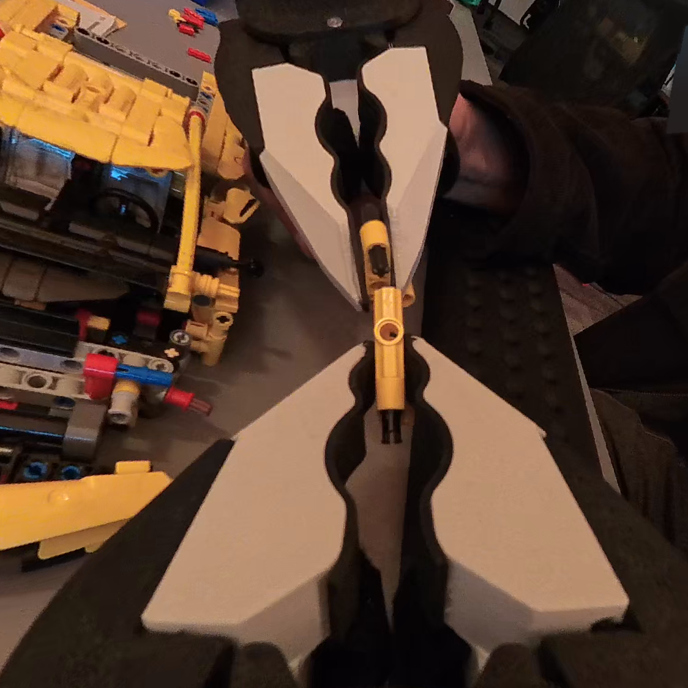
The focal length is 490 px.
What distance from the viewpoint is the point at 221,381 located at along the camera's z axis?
0.694 feet

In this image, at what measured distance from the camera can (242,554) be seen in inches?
2.82

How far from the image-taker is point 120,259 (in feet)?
0.572

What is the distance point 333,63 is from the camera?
207mm

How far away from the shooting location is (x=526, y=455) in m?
0.087

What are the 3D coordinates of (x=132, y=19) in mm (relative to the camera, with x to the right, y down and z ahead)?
(-146, -227, 396)

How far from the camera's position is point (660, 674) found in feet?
0.167

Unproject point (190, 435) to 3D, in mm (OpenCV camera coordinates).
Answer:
(-56, 36, 189)

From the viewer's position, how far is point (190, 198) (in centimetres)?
18.3

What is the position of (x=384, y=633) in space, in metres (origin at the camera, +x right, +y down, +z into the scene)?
(0.015, 0.102, 0.163)

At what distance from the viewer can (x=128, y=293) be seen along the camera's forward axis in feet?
0.548

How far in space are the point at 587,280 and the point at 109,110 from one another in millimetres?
349

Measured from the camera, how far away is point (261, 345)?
0.234m
